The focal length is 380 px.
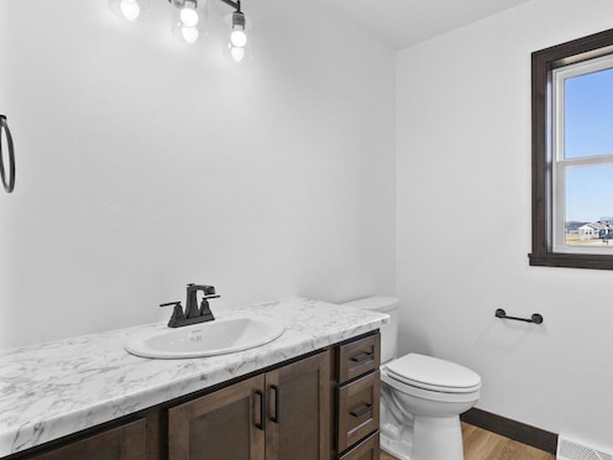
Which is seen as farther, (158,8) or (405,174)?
(405,174)

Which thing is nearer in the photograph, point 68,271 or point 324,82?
point 68,271

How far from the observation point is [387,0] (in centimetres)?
212

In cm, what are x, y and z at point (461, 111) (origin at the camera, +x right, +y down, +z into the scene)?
(98, -75, 234)

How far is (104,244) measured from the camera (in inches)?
55.8

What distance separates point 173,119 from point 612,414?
2.49m

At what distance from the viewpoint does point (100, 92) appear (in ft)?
4.62

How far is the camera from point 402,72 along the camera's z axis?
8.69 feet

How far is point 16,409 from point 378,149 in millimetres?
2225

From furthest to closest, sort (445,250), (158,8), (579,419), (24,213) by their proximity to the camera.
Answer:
1. (445,250)
2. (579,419)
3. (158,8)
4. (24,213)

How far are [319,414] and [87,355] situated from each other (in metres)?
0.78

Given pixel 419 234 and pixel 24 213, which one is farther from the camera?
pixel 419 234

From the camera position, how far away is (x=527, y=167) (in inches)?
81.5

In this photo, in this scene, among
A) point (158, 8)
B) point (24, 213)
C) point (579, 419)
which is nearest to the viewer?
point (24, 213)

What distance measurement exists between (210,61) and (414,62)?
1.52m

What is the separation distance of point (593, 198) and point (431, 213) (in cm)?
90

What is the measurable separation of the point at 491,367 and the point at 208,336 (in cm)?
171

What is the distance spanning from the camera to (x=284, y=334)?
4.46ft

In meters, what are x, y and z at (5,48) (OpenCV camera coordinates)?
(-0.90, -0.54, 1.22)

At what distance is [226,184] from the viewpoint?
69.3 inches

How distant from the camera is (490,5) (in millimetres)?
2109

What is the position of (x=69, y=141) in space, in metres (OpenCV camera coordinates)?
(-0.79, -0.30, 1.35)

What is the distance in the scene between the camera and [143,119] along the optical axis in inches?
59.4
